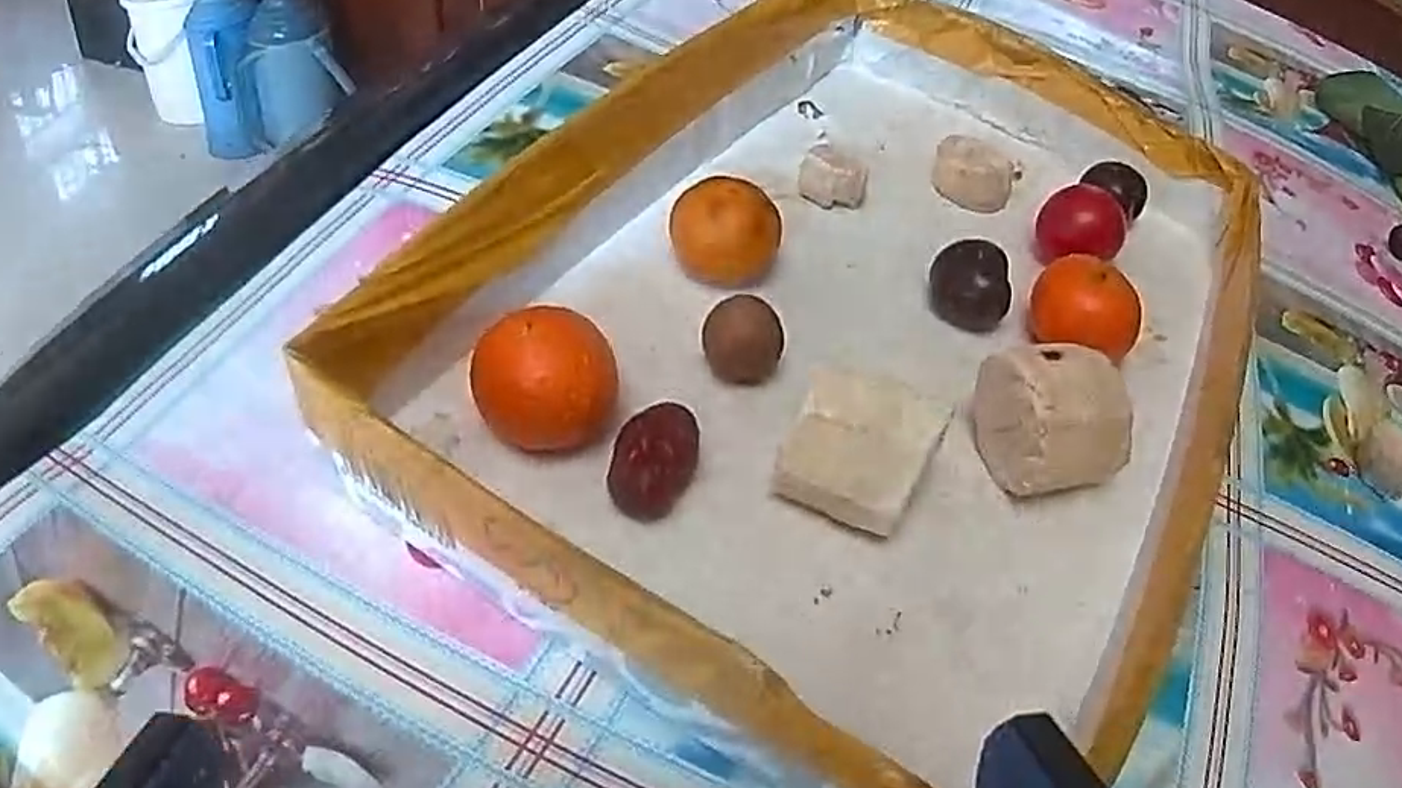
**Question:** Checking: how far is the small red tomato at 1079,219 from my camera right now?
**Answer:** About 27.3 cm.

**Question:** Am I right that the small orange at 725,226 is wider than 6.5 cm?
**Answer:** no

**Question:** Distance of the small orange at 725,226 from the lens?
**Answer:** 25.4 cm, roughly.

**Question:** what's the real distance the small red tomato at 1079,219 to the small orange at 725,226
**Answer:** Best guess: 12.6 cm.

